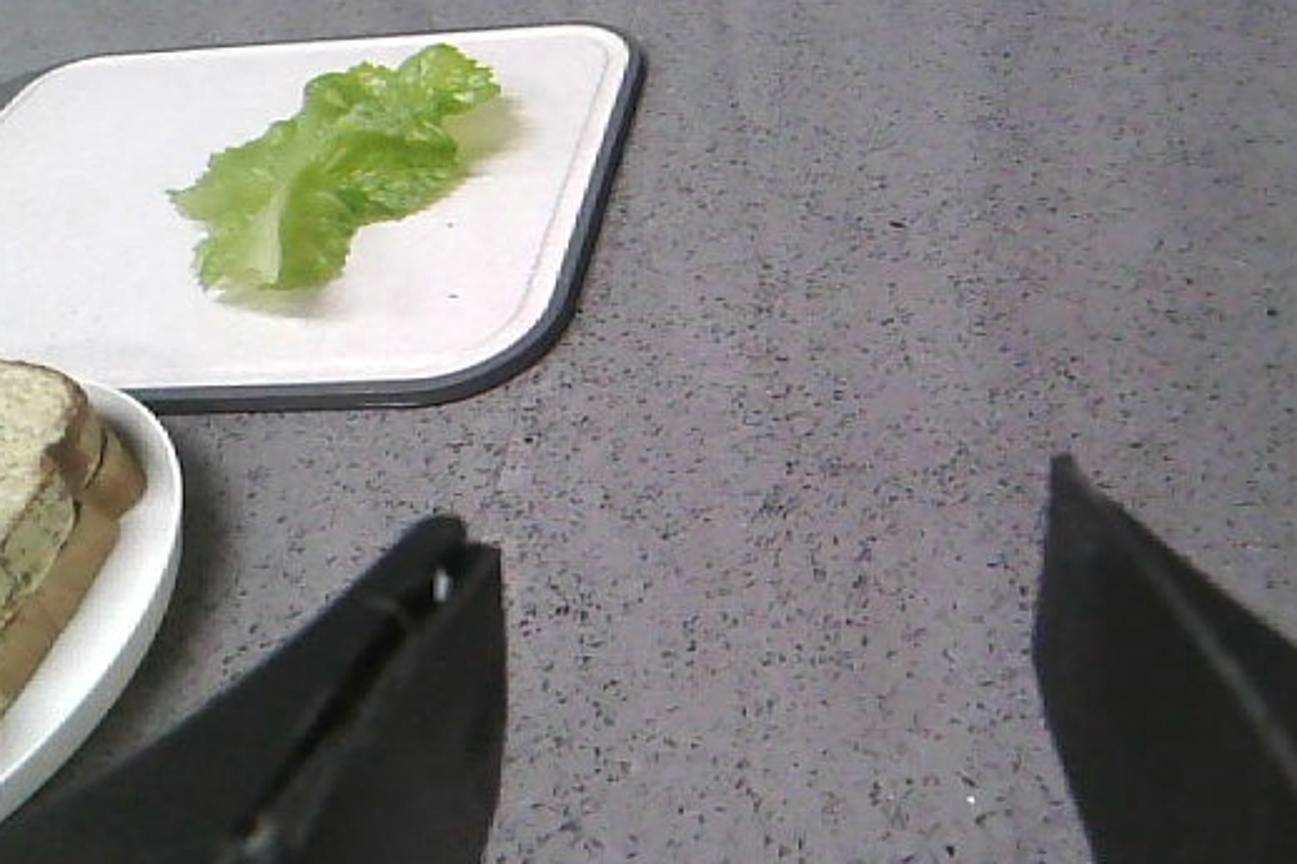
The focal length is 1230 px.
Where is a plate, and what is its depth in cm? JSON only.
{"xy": [98, 652], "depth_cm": 32.9}
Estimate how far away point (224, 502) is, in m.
0.377
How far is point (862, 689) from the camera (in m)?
0.301
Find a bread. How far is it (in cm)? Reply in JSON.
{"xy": [41, 482], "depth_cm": 33.5}
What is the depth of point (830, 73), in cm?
52.8
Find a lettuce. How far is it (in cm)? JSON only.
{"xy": [371, 151], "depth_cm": 48.3}
